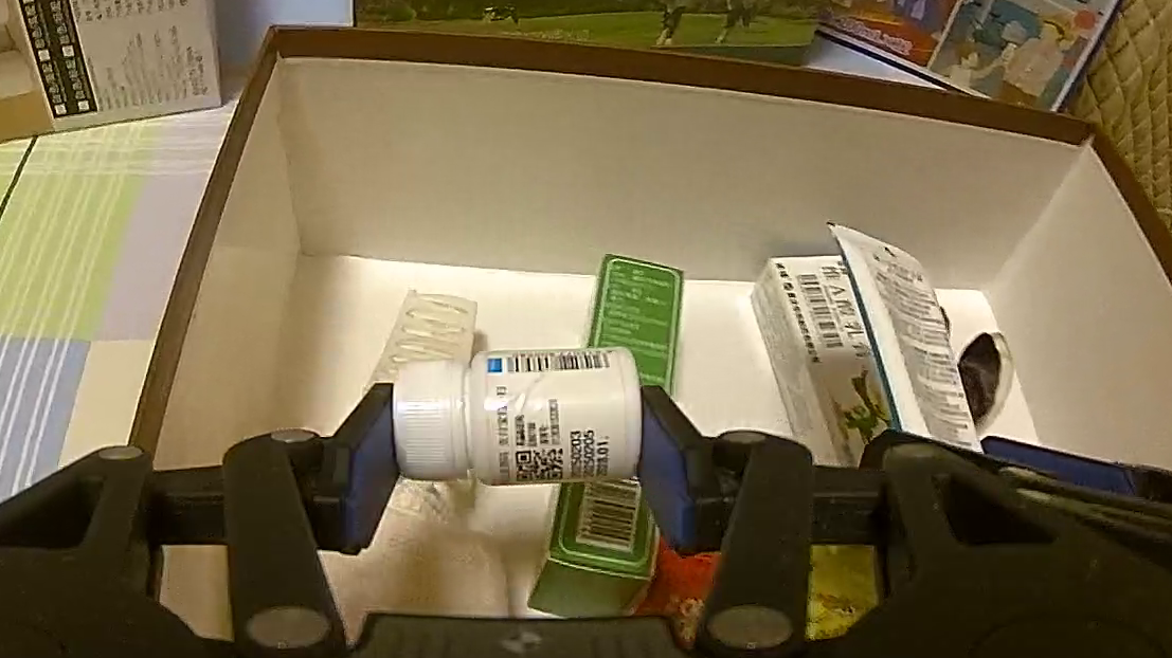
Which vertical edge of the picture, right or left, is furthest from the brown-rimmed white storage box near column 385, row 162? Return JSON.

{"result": "right"}

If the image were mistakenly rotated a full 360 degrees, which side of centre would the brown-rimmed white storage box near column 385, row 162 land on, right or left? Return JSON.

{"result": "left"}

